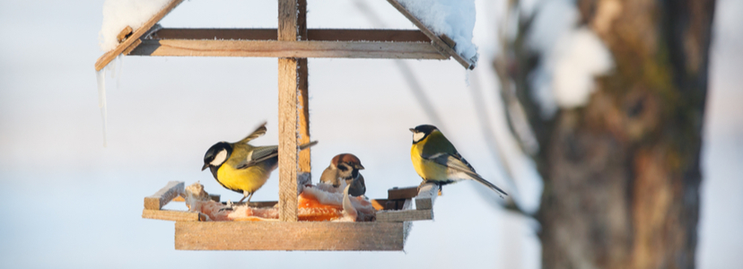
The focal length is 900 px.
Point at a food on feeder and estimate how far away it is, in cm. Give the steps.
Location: (306, 210)
Edge pixels: (186, 204), (374, 210)
Apparent size = √((374 - 186)² + (210 - 204)²) = 188 px
Actual size ≈ 20.1 cm
Distance from the camera = focal length × actual size / apparent size = 900 × 20.1 / 188 = 96.2 cm
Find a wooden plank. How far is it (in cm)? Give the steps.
Location: (288, 50)
Edge pixels: (132, 50), (444, 56)
Apparent size = √((444 - 132)² + (56 - 50)²) = 312 px
Actual size ≈ 30.7 cm
Distance from the camera = focal length × actual size / apparent size = 900 × 30.7 / 312 = 88.6 cm
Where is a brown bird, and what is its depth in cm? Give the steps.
Location: (345, 173)
Edge pixels: (330, 162), (365, 188)
Apparent size = √((365 - 330)² + (188 - 162)²) = 44 px
Actual size ≈ 5.5 cm
Distance from the camera = focal length × actual size / apparent size = 900 × 5.5 / 44 = 112.5 cm
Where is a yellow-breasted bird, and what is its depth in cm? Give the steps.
Location: (243, 163)
Edge pixels: (202, 170), (317, 143)
Apparent size = √((317 - 202)² + (170 - 143)²) = 118 px
Actual size ≈ 13.9 cm
Distance from the camera = focal length × actual size / apparent size = 900 × 13.9 / 118 = 106.0 cm
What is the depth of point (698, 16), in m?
0.614
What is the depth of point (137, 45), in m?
0.897
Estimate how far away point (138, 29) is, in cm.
89.6
